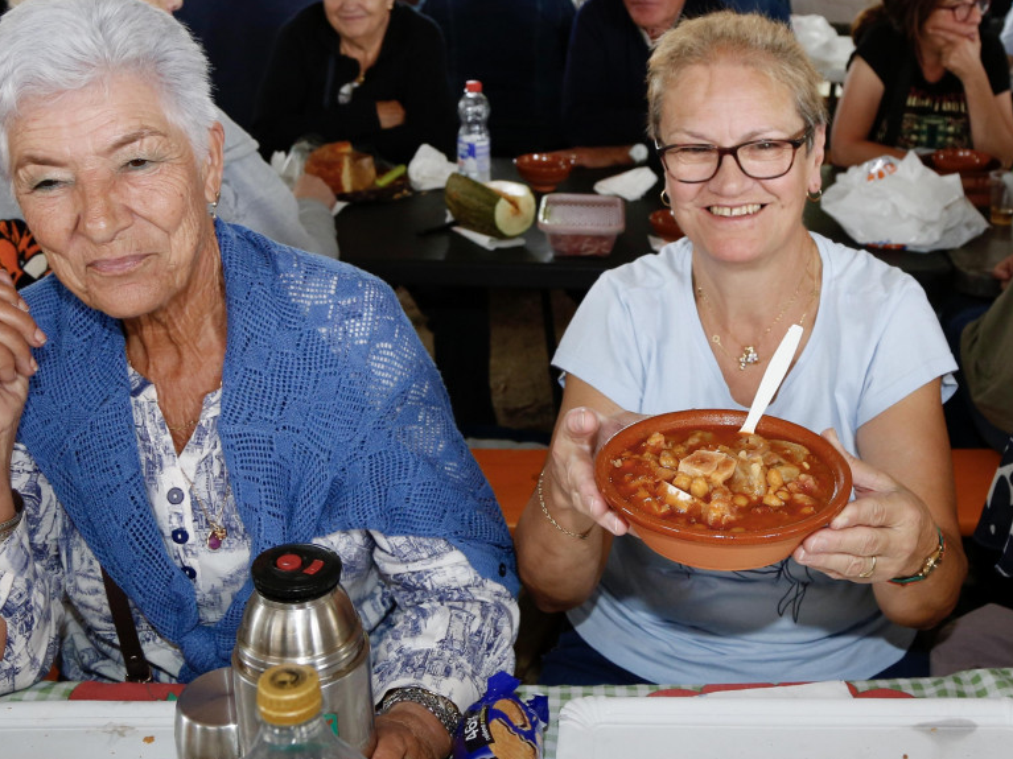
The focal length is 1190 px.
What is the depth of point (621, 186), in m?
3.68
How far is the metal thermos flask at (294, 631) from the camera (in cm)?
113.4
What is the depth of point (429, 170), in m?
3.84
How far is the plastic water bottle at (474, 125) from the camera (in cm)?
380.5
